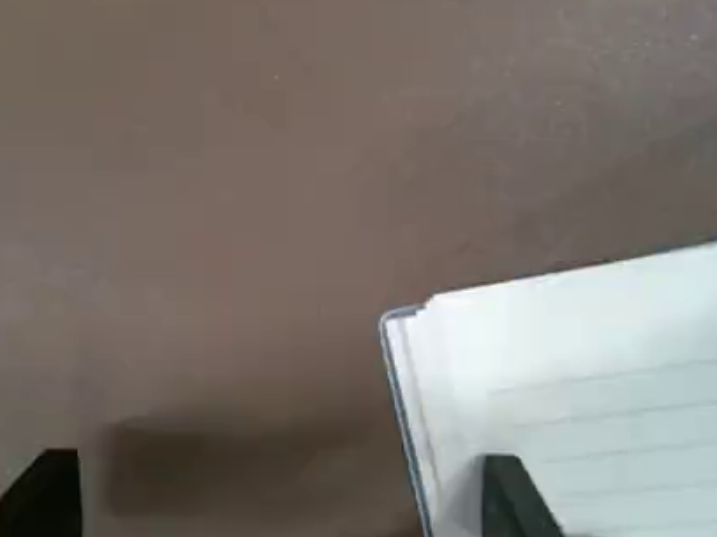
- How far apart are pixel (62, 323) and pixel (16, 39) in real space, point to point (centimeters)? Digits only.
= 6.8
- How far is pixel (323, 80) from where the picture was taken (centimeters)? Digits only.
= 15.1
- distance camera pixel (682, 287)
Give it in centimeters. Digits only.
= 14.2
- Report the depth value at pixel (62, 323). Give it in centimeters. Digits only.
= 15.7
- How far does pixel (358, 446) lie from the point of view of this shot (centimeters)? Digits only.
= 15.6
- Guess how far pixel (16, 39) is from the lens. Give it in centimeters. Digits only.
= 15.4
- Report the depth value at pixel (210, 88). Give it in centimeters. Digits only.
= 15.3
